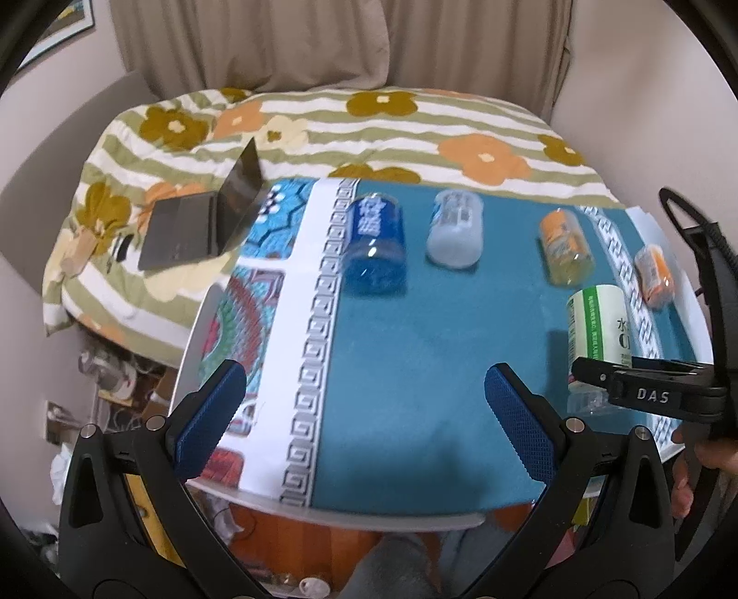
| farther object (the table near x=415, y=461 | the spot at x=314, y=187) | The spot at x=314, y=187 |
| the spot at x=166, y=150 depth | 73.9 centimeters |
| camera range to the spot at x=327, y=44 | 90.3 centimeters |
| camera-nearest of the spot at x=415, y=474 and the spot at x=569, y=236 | The spot at x=415, y=474 |
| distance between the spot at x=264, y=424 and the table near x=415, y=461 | 13.5 centimeters |
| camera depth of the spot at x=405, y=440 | 21.3 centimeters |
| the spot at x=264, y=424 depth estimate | 22.0 centimeters |
